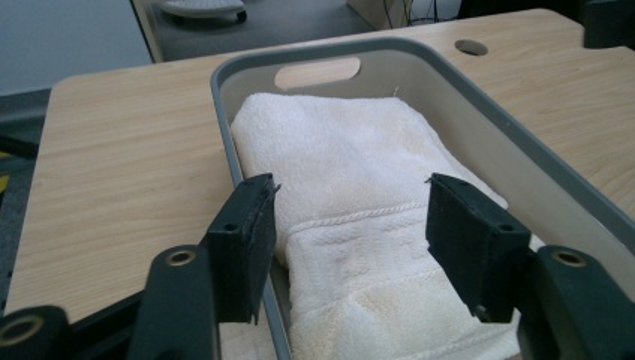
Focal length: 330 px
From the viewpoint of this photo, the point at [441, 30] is 515 millimetres away.
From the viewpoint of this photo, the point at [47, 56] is 1113 millimetres away.
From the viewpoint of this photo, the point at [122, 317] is 64 millimetres away.
